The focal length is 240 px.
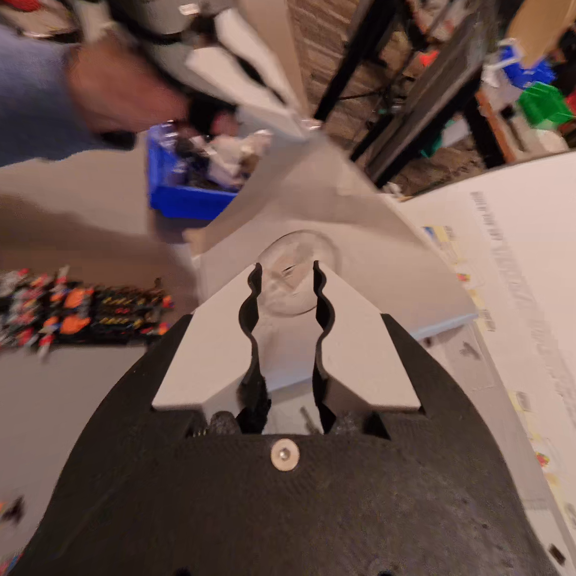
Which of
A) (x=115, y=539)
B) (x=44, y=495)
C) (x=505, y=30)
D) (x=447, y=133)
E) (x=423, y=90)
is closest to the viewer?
(x=115, y=539)

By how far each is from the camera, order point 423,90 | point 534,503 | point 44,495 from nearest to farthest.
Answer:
1. point 534,503
2. point 44,495
3. point 423,90

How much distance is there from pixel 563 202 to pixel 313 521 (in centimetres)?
28.6

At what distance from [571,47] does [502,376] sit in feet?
13.603

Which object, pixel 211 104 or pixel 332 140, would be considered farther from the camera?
pixel 332 140

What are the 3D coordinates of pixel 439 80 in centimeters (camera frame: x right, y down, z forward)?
(26.8, -36.8, 42.8)

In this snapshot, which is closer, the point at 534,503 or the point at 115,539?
the point at 115,539

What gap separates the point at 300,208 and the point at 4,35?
0.861ft

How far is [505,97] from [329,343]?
2.019 meters

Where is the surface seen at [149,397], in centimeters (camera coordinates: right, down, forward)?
(-3.7, 2.9, 6.4)

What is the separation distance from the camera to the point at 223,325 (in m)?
0.087

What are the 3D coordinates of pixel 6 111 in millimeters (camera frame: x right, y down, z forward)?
(-233, -146, 199)

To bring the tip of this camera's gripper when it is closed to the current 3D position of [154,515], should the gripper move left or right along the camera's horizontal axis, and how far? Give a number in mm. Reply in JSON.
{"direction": "left", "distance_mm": 23}

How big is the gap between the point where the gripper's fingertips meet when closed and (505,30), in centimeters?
221.2

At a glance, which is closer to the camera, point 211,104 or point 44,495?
point 211,104

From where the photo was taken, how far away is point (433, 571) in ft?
0.120

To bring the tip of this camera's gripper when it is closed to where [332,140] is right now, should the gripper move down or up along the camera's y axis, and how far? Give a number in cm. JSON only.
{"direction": "up", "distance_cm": 114.1}

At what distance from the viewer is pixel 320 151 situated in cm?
21.8

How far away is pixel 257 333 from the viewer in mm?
218

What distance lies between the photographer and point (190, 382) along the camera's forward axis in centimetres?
6.8

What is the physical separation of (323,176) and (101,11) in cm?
69.6

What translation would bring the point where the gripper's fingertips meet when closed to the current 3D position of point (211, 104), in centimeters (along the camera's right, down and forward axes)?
(-6.0, -12.8, 3.6)

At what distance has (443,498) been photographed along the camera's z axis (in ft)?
0.144

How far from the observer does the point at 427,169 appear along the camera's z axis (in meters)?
2.300

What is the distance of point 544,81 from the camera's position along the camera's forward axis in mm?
1487

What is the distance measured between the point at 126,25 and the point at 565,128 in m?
4.204

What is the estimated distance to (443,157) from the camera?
8.190 feet
